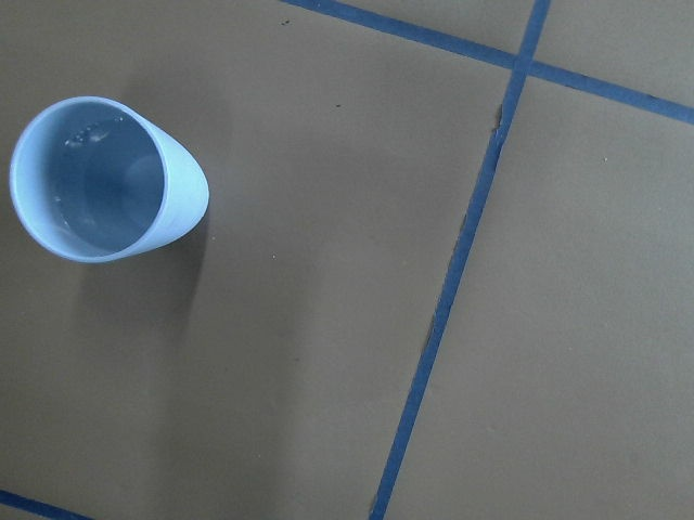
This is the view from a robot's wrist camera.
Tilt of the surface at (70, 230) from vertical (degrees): 2
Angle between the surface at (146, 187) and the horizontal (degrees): 15
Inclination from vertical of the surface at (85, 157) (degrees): 4
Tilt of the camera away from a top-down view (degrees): 4
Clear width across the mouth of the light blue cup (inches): 2.9
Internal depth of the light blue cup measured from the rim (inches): 3.5
